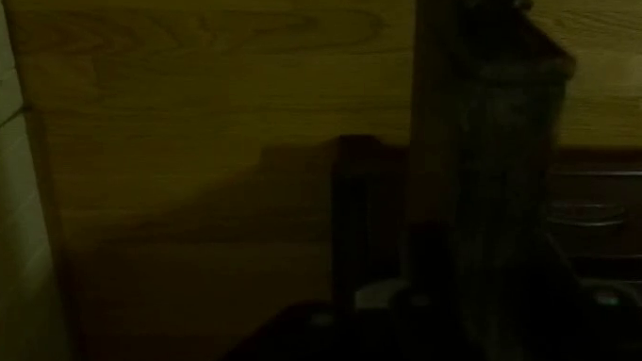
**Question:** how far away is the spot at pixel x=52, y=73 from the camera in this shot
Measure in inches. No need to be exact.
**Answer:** ~37 in.

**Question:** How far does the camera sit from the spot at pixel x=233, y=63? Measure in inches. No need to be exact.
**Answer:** ~36 in.

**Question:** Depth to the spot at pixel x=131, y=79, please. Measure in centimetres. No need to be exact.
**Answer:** ~94 cm.

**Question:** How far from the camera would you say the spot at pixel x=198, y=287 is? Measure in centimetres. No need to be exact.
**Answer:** ~108 cm.

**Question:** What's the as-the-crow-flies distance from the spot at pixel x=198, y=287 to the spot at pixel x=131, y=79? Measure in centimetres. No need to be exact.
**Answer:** ~34 cm.

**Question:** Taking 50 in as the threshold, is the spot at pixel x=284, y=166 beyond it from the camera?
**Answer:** No.

